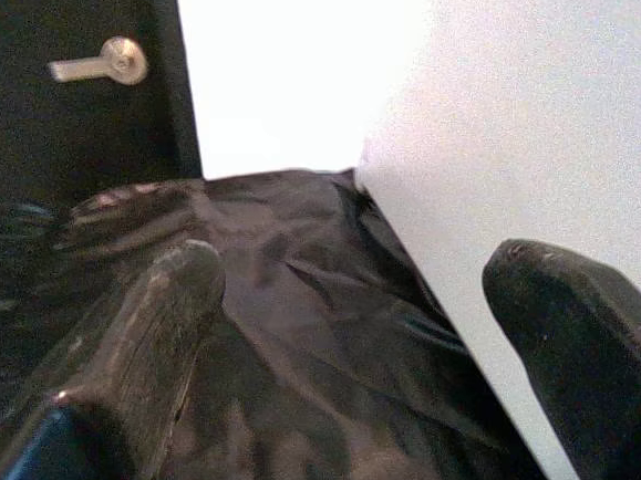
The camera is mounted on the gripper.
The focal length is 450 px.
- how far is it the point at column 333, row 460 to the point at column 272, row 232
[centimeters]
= 26.6
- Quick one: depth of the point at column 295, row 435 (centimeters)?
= 22.2
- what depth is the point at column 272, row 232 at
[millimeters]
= 445
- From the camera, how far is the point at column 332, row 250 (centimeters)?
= 40.7
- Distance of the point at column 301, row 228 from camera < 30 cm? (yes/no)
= no
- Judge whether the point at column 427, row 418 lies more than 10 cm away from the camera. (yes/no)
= yes
